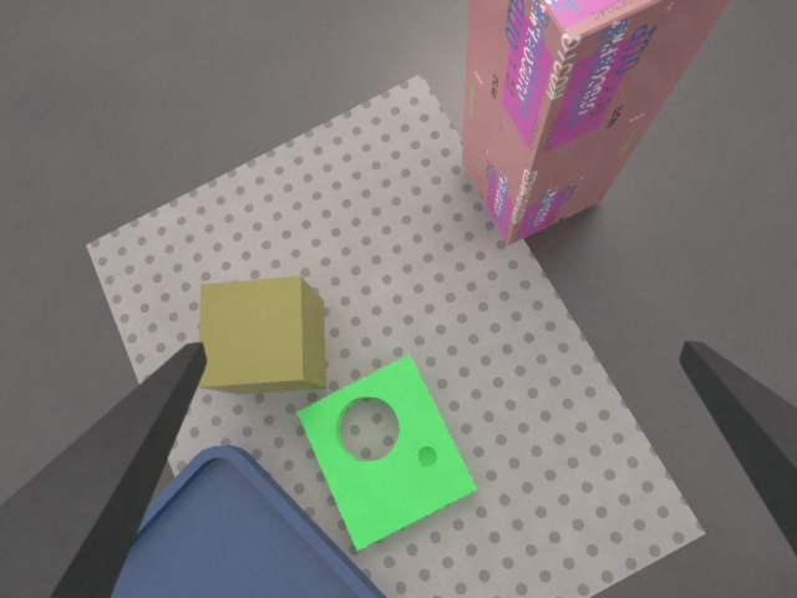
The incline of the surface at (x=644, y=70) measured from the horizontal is 90 deg.
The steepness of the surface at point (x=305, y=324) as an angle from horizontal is 88 deg.
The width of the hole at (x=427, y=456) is 1.0 centimetres.
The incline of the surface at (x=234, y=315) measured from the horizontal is 0 deg.
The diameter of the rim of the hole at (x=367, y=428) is 3.5 centimetres.
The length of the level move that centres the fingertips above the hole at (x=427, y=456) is 3.1 centimetres.
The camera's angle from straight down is 15 deg.
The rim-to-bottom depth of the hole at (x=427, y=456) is 0.5 centimetres.
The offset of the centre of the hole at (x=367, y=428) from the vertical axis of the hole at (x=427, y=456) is 3.5 centimetres.
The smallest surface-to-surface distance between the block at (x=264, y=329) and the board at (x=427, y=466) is 0.6 centimetres.
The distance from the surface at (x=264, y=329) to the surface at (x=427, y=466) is 11.2 centimetres.
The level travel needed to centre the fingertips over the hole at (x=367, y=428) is 4.5 centimetres.
